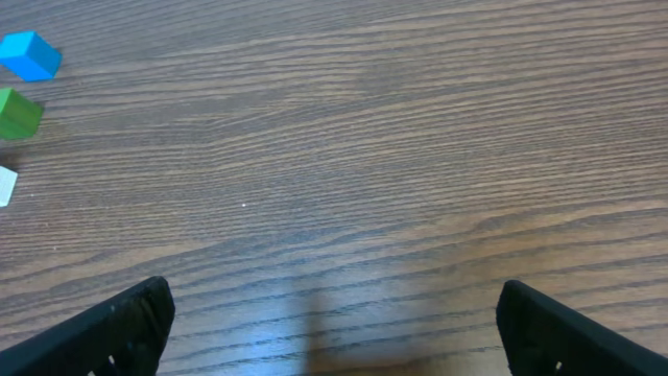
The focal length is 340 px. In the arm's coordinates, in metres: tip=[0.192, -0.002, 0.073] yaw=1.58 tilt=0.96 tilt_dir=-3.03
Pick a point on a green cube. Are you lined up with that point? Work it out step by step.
Green cube: at (19, 111)
Going straight down, the gripper lands at: (356, 324)
Gap right in the picture ≈ -0.249 m
Gap up in the picture ≈ 0.144 m
Picture right, in the arm's axes = (cos(yaw), sin(yaw)) = (cos(1.58), sin(1.58)) = (-0.009, 1.000)
Picture up, in the arm's axes = (-sin(yaw), cos(yaw)) = (-1.000, -0.009)
Move = gap right · picture right + gap up · picture up = -0.249 · (-0.009, 1.000) + 0.144 · (-1.000, -0.009) = (-0.142, -0.250) m
Target = tip + move = (0.192, -0.002) + (-0.142, -0.250) = (0.050, -0.252) m
Length of the move = √((-0.142)² + (-0.250)²) = 0.288 m
Lined up (within 0.02 m)? 0.288 ≥ 0.02, so no
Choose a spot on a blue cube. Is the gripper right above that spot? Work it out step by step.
Blue cube: at (28, 56)
Going straight down, the gripper lands at: (356, 324)
Gap right in the picture ≈ -0.259 m
Gap up in the picture ≈ 0.195 m
Picture right, in the arm's axes = (cos(yaw), sin(yaw)) = (cos(1.58), sin(1.58)) = (-0.009, 1.000)
Picture up, in the arm's axes = (-sin(yaw), cos(yaw)) = (-1.000, -0.009)
Move = gap right · picture right + gap up · picture up = -0.259 · (-0.009, 1.000) + 0.195 · (-1.000, -0.009) = (-0.193, -0.261) m
Target = tip + move = (0.192, -0.002) + (-0.193, -0.261) = (-0.001, -0.263) m
Length of the move = √((-0.193)² + (-0.261)²) = 0.325 m
Lined up (within 0.02 m)? 0.325 ≥ 0.02, so no
